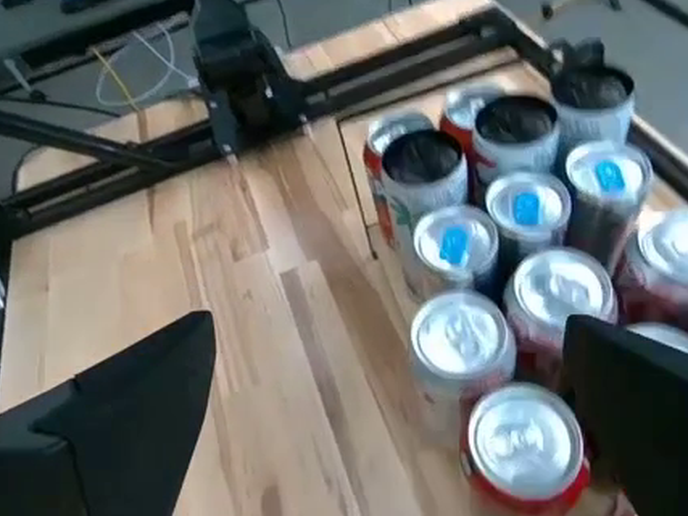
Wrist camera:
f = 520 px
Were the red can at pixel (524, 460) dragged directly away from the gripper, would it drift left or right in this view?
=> right
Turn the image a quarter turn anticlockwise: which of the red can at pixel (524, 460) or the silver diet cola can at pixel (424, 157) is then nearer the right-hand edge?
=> the red can
